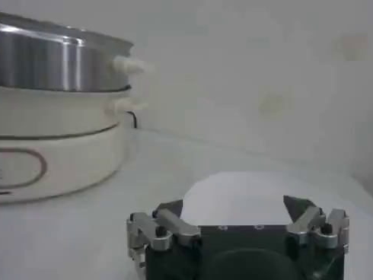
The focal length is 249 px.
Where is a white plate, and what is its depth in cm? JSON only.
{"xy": [259, 194], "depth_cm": 44.4}
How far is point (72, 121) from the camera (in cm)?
32.1
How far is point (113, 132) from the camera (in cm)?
39.5
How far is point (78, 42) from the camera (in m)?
0.302
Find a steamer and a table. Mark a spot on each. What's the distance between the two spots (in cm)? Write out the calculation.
Steamer: at (43, 114), depth ≈ 29.5 cm
Table: at (69, 236), depth ≈ 28.1 cm
Difference across the image ≈ 14.8 cm
Depth difference = 29.5 − 28.1 = 1.4 cm
Distance = √(difference across the image² + depth difference²) = √(14.8² + 1.4²) = 14.9 cm
